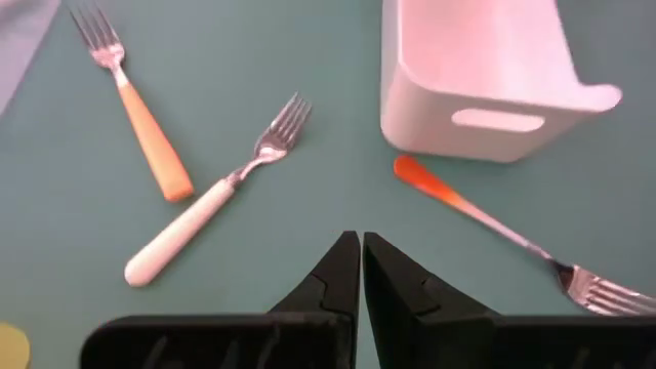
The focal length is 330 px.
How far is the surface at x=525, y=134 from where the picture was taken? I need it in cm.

21.7

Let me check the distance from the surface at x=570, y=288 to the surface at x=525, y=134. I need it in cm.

11.2

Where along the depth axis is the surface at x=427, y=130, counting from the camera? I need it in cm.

22.4

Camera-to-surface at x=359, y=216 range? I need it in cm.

23.7

